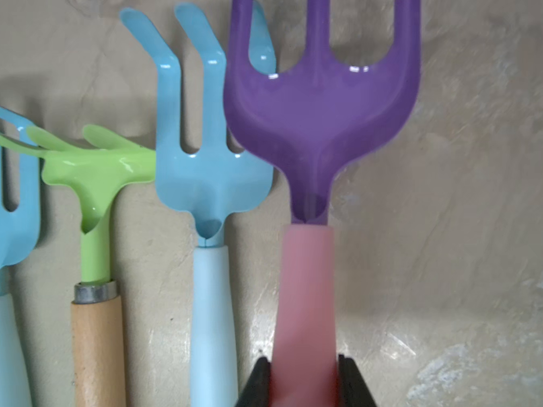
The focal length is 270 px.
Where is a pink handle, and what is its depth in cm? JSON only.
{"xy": [302, 387], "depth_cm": 7.6}
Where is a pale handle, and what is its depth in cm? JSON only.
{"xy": [96, 319], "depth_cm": 14.7}
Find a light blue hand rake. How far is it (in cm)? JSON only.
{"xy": [214, 183], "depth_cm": 14.8}
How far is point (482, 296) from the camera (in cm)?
14.2
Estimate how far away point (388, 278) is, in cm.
14.7
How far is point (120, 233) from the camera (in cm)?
16.3
